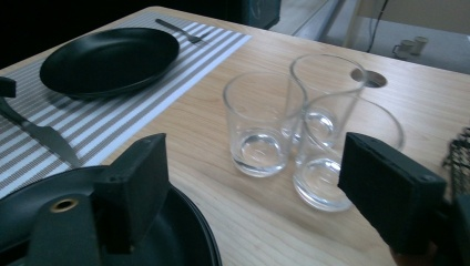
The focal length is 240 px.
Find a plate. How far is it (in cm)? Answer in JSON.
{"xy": [108, 63], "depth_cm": 40.8}
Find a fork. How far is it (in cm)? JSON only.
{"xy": [193, 39], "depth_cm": 47.9}
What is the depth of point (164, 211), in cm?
20.2
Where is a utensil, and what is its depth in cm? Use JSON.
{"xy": [44, 134], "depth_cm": 29.6}
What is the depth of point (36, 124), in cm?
31.4
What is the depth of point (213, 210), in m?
0.23
